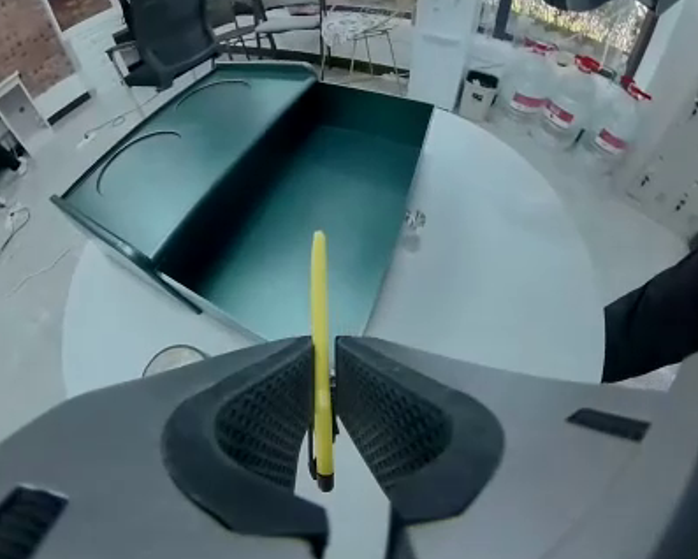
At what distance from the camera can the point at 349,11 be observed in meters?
1.62

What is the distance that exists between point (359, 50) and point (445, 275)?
7.715ft

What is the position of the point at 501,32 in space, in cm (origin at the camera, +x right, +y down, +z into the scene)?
(119.3, -170.6, 125.8)

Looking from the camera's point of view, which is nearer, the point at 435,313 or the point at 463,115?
the point at 435,313

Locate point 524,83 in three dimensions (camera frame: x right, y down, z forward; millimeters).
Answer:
(1091, -1086, 1142)

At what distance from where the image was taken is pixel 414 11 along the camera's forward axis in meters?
1.43

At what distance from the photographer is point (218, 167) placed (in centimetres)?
16.4

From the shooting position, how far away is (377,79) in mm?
1729

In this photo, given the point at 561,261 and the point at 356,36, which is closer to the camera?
the point at 561,261

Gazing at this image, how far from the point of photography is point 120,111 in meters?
1.62

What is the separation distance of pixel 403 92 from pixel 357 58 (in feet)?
1.91

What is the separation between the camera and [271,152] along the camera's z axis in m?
0.21

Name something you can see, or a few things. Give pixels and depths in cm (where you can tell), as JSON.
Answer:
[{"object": "box", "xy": [289, 194], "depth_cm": 23.3}, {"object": "stick", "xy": [319, 352]}]

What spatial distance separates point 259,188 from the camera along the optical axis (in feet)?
0.72

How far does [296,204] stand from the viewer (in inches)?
9.00

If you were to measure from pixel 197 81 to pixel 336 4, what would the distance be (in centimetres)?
270.2

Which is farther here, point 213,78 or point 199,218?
point 213,78

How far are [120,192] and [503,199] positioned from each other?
1.121 ft
